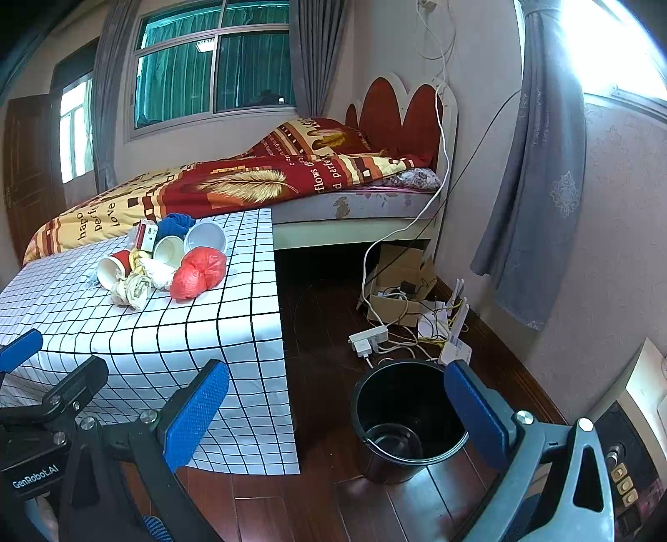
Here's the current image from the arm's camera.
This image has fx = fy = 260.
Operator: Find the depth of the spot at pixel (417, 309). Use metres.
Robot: 0.924 metres
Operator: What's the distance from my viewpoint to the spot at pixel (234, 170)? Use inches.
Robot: 34.8 inches
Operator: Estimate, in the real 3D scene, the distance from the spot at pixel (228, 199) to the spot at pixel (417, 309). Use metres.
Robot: 0.765 metres
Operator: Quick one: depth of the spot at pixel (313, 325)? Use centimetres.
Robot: 96.1 centimetres
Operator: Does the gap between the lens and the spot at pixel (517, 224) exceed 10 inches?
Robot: yes
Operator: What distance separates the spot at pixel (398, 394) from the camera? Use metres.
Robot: 0.558 metres
